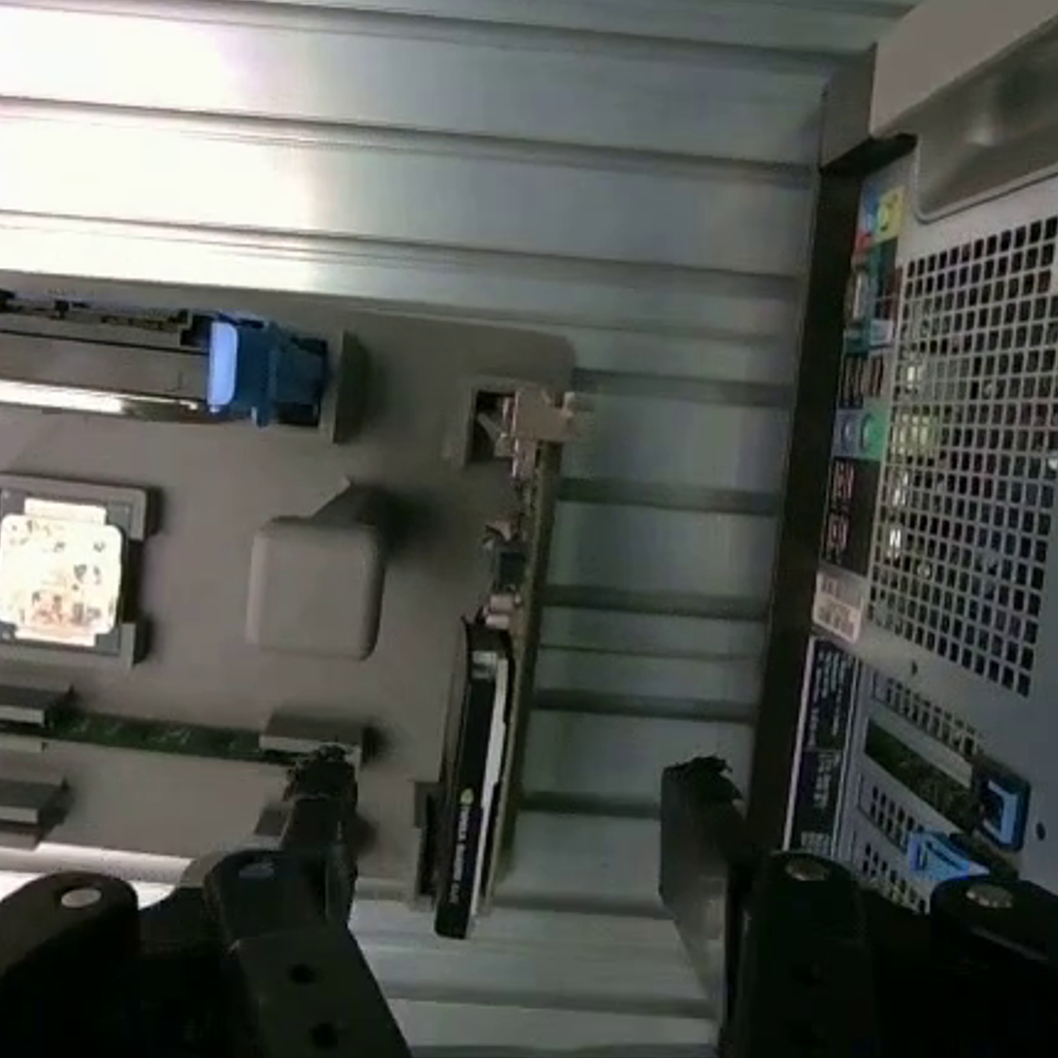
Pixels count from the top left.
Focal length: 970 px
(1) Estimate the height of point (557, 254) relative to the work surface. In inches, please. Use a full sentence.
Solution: Measured up from the work surface, point (557, 254) is at 0.0 inches.
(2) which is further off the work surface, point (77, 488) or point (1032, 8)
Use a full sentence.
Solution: Of point (77, 488) and point (1032, 8), point (1032, 8) is higher.
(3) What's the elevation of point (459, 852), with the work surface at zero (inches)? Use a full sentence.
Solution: Point (459, 852) is 3.1 inches above the work surface.
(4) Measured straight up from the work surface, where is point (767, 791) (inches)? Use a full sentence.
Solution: Relative to the work surface, the height of point (767, 791) is 0.6 inches.
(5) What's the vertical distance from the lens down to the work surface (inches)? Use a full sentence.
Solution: The lens's height over the work surface is 13.9 inches.
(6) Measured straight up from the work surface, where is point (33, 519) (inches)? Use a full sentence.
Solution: Point (33, 519) is 0.9 inches above the work surface.
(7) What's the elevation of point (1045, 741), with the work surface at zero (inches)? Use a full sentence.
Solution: Point (1045, 741) is 5.9 inches above the work surface.
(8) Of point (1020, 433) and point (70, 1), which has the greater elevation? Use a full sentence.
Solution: The one that's higher is point (1020, 433).
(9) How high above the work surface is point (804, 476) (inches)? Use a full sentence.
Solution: Measured up from the work surface, point (804, 476) is at 0.6 inches.
